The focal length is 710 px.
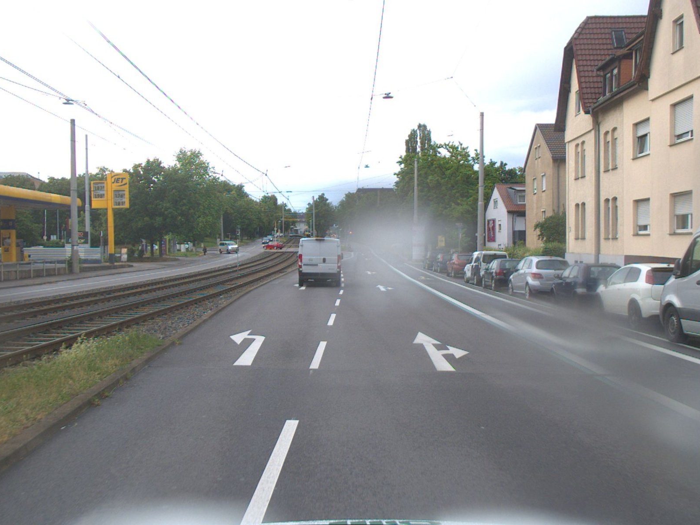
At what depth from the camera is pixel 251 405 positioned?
24.1ft

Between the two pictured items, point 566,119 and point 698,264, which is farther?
point 566,119

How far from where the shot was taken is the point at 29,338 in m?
13.7

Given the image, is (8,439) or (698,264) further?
(698,264)

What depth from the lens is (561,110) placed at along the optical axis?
40.6m

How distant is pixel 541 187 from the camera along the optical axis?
187ft

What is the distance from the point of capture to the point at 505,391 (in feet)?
27.5

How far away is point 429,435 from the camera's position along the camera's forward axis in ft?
20.7

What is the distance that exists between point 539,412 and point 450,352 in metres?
4.36

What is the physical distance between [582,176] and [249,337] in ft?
96.3

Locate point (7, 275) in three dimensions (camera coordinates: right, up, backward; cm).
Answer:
(-2033, -77, -4187)

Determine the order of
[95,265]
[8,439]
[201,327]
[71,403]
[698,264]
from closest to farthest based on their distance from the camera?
[8,439] → [71,403] → [698,264] → [201,327] → [95,265]

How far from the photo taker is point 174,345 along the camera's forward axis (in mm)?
11673

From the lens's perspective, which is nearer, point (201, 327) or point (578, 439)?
point (578, 439)

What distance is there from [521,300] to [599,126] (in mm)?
14849

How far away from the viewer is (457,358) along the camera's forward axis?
10879 mm

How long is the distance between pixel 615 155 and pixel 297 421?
3104 cm

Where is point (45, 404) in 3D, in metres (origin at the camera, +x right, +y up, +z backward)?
(-2.87, -1.28, -6.65)

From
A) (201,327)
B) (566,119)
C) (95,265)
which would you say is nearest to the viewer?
(201,327)

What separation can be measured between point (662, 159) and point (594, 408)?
2297 cm

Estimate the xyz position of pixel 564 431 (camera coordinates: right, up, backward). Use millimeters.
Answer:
(1954, -1471, -6459)

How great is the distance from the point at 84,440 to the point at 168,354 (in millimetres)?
5013

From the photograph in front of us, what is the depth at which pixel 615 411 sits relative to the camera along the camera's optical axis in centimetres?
728
